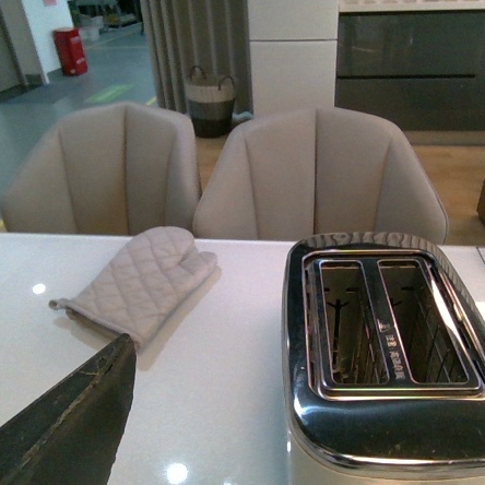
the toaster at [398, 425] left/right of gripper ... right
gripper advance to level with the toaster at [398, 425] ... 95 mm
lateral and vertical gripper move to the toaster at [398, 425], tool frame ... 63 mm right and 145 mm down
